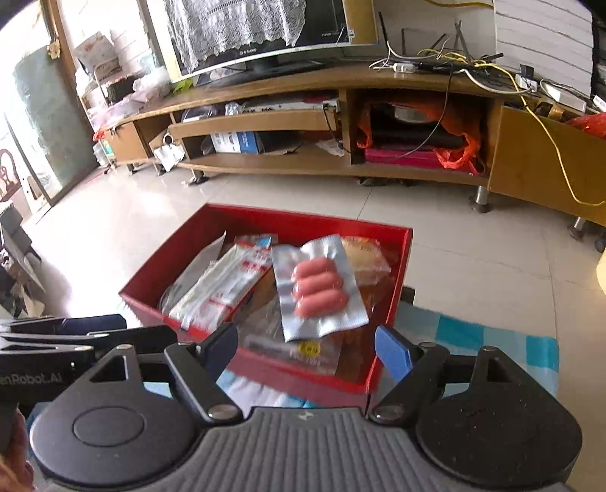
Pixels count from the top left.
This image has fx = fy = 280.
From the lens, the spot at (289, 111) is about 0.683 m away.
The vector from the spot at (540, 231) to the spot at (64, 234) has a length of 2.306 m.
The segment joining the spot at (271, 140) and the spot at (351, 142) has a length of 0.343 m.
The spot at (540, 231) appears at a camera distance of 0.639 m.
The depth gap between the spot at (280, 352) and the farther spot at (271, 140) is 0.729 m.
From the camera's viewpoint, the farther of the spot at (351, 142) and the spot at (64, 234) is the spot at (64, 234).
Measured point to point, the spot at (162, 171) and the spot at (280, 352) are 1.500 m apart.
